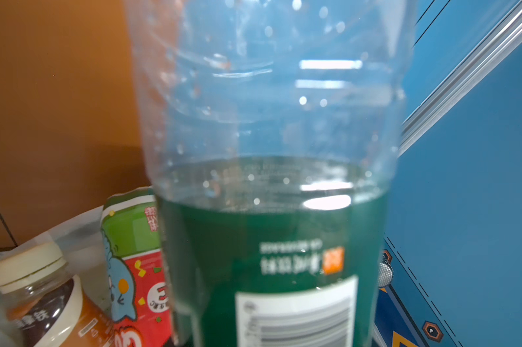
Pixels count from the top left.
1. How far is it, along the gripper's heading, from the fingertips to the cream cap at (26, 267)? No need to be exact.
2 in along the approach axis.
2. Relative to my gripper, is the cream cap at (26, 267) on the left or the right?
From what I can see, left.
